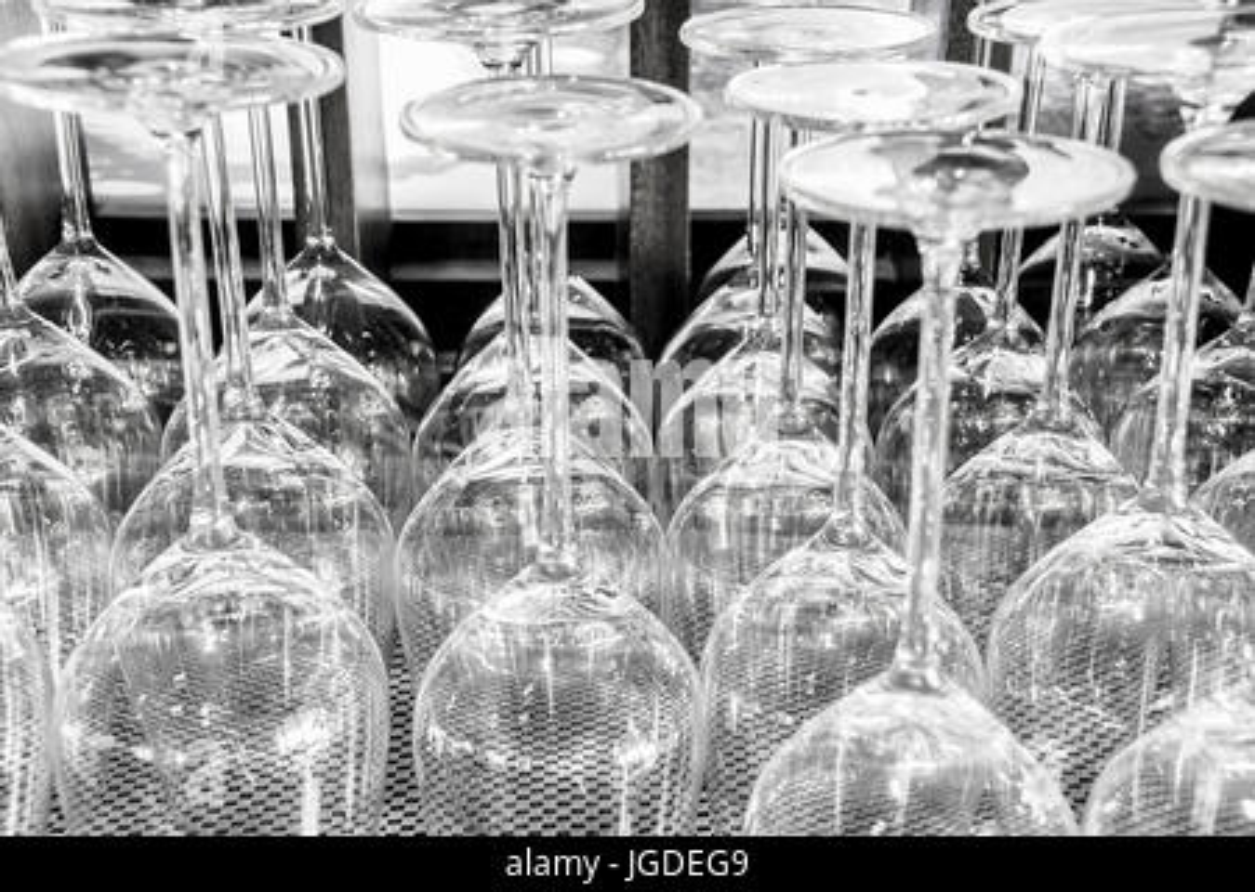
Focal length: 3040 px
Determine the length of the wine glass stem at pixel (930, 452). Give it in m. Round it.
0.09 m
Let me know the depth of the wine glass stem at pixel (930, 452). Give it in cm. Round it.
64 cm
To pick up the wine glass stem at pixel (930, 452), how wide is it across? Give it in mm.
7 mm
